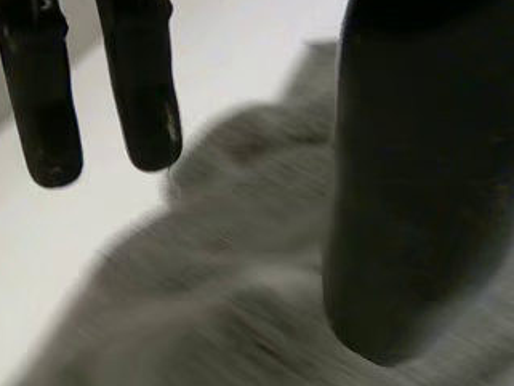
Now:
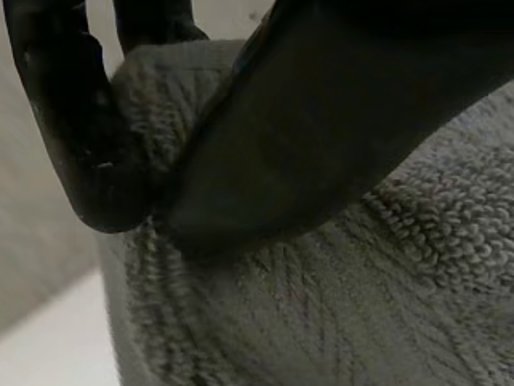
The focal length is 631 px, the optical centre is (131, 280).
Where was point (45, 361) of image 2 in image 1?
out of view
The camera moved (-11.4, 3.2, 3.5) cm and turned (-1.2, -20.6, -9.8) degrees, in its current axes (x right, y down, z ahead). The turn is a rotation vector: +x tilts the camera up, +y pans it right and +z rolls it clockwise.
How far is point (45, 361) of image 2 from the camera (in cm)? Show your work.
In image 1: out of view, so can't triangulate
Depth by eye ≈ 56.4 cm
